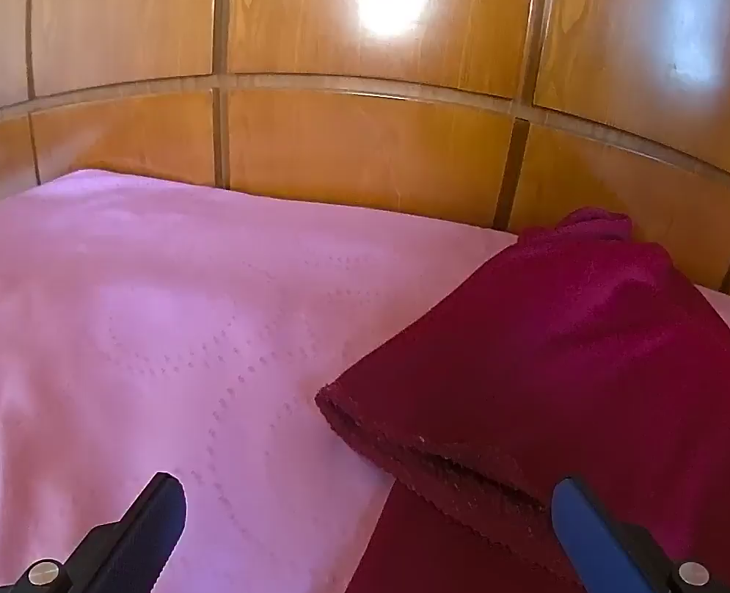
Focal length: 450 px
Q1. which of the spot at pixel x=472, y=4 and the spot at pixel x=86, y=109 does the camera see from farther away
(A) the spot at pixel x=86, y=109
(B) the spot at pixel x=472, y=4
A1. (A) the spot at pixel x=86, y=109

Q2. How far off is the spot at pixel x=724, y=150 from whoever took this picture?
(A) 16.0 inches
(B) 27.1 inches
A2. (A) 16.0 inches

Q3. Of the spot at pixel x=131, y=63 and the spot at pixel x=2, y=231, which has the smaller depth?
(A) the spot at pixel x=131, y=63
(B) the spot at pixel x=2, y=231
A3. (B) the spot at pixel x=2, y=231

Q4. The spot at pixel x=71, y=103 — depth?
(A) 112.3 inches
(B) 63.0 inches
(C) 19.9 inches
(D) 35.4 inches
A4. (C) 19.9 inches

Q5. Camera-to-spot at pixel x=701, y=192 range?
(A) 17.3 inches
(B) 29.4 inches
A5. (A) 17.3 inches

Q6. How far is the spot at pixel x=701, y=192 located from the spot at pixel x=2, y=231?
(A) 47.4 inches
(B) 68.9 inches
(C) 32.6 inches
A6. (C) 32.6 inches

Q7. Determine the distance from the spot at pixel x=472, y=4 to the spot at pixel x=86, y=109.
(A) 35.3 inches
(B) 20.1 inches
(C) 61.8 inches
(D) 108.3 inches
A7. (B) 20.1 inches

